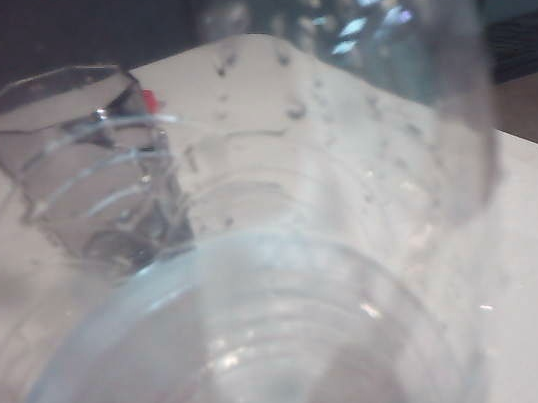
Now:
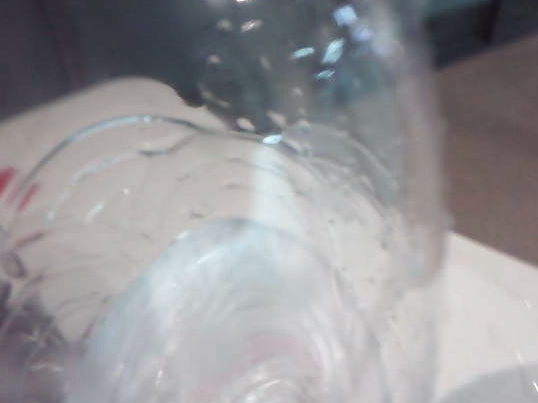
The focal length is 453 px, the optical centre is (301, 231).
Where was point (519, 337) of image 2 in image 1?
out of view
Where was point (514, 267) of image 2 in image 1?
out of view
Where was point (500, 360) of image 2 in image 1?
out of view
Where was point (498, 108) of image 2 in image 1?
out of view
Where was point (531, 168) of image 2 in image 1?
out of view
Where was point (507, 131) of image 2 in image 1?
out of view
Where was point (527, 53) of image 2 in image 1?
out of view
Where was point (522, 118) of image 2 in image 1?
out of view
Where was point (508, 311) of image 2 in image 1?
out of view
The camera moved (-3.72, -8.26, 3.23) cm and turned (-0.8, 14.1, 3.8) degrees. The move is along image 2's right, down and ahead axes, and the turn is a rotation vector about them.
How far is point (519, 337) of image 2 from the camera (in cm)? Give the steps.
In image 1: out of view, so can't triangulate
Depth by eye: about 27.2 cm
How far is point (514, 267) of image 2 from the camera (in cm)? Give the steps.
In image 1: out of view, so can't triangulate
Depth by eye: about 31.4 cm
